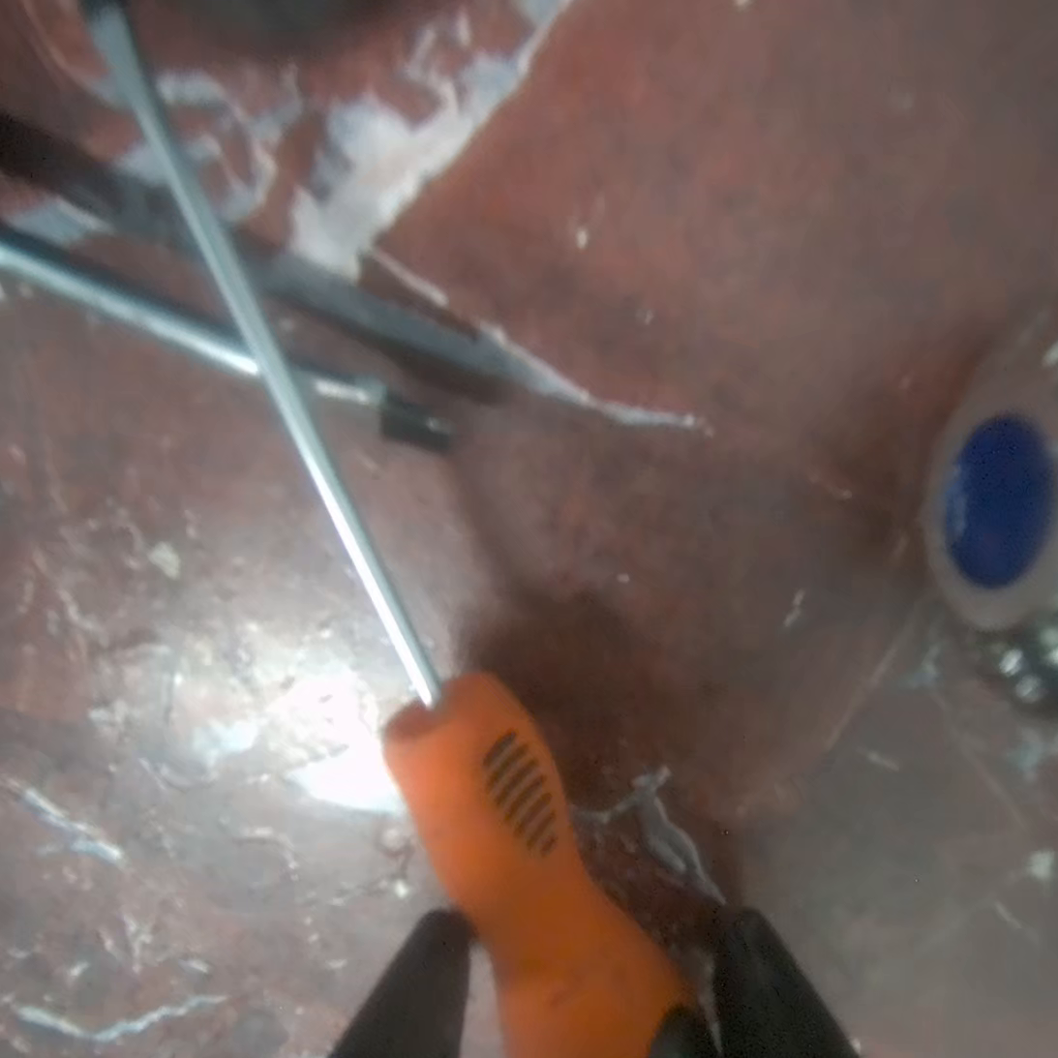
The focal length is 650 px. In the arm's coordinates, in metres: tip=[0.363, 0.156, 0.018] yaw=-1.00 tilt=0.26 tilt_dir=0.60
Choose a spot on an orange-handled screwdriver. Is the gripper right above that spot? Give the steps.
Orange-handled screwdriver: pixel (530, 834)
Going straight down, the gripper lands at: (592, 944)
Gap right in the picture ≈ -0.008 m
Gap up in the picture ≈ 0.023 m
Picture right, in the arm's axes = (cos(yaw), sin(yaw)) = (cos(-1.00), sin(-1.00)) = (0.540, -0.841)
Picture up, in the arm's axes = (-sin(yaw), cos(yaw)) = (0.841, 0.540)
Move = gap right * picture right + gap up * picture up = -0.008 * (0.540, -0.841) + 0.023 * (0.841, 0.540) = (0.015, 0.019) m
New position = tip + move = (0.363, 0.156) + (0.015, 0.019) = (0.378, 0.175) m
Distance to move = sqrt(0.015^2 + 0.019^2) = 0.024 m
Lined up (within 0.02 m)? 0.024 >= 0.02, so no
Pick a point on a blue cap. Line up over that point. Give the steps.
Blue cap: pixel (998, 503)
Going straight down, the gripper lands at: (592, 944)
Gap right in the picture ≈ 0.038 m
Gap up in the picture ≈ 0.063 m
Picture right, in the arm's axes = (cos(yaw), sin(yaw)) = (cos(-1.00), sin(-1.00)) = (0.540, -0.841)
Picture up, in the arm's axes = (-sin(yaw), cos(yaw)) = (0.841, 0.540)
Move = gap right * picture right + gap up * picture up = 0.038 * (0.540, -0.841) + 0.063 * (0.841, 0.540) = (0.074, 0.002) m
New position = tip + move = (0.363, 0.156) + (0.074, 0.002) = (0.437, 0.158) m
Distance to move = sqrt(0.074^2 + 0.002^2) = 0.074 m
Lined up to begin with (within 0.02 m)? 0.074 >= 0.02, so no
